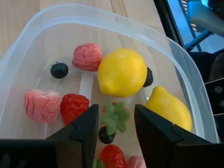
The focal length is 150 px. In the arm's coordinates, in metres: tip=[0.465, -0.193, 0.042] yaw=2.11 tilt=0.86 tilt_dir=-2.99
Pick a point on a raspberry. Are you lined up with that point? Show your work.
Raspberry: pixel (74, 107)
Where the gripper would land if lowered vertically: (86, 127)
Error right in the picture: about -0.026 m
Error up in the picture: about 0.006 m
Picture right, in the arm's axes = (cos(yaw), sin(yaw)) = (cos(2.11), sin(2.11)) = (-0.513, 0.858)
Picture up, in the arm's axes = (-sin(yaw), cos(yaw)) = (-0.858, -0.513)
Move = error right * picture right + error up * picture up = -0.026 * (-0.513, 0.858) + 0.006 * (-0.858, -0.513) = (0.008, -0.025) m
Target = tip + move = (0.465, -0.193) + (0.008, -0.025) = (0.473, -0.218) m
Distance to move = sqrt(0.008^2 + (-0.025)^2) = 0.026 m
Lined up (within 0.02 m)? 0.026 >= 0.02, so no
